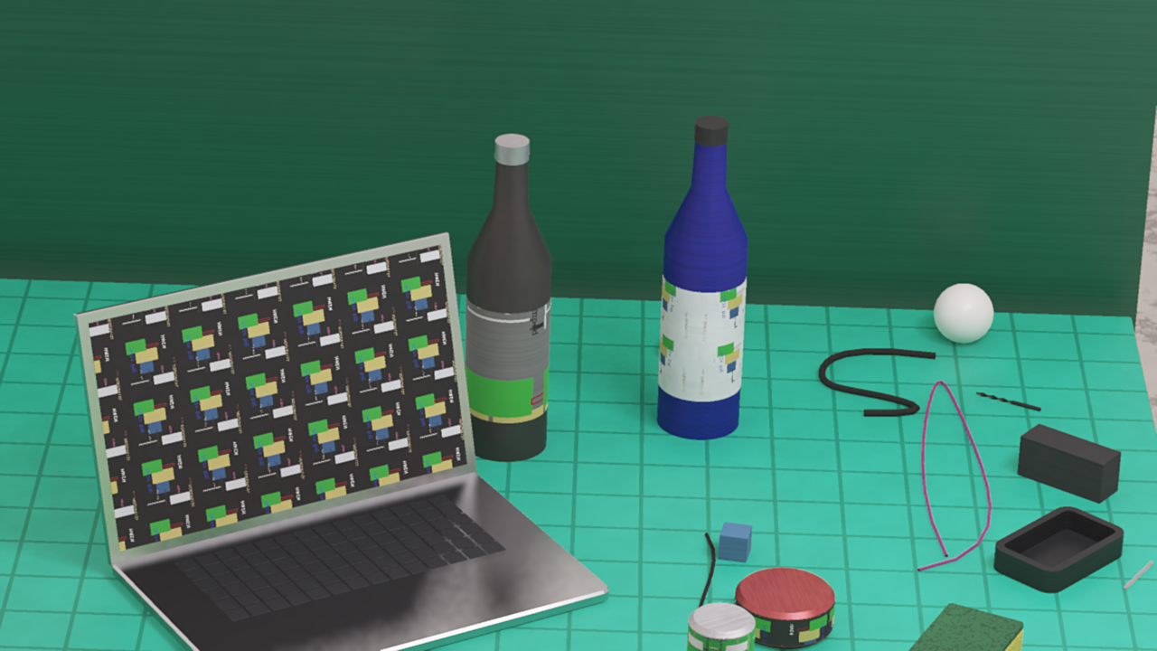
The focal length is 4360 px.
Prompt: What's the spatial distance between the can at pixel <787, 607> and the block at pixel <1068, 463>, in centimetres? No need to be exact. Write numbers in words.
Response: Thirty-eight centimetres

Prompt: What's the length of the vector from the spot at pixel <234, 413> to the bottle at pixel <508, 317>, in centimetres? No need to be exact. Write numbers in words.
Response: Twenty-seven centimetres

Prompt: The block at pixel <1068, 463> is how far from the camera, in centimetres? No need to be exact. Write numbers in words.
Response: Three hundred ninety-one centimetres

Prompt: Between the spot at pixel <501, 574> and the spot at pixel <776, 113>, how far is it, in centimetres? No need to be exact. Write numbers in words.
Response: Sixty-eight centimetres

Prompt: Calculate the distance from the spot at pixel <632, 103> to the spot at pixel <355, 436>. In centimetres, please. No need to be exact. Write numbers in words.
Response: Fifty-four centimetres

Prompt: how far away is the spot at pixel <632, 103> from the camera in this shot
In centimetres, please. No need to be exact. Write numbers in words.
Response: Four hundred twenty centimetres

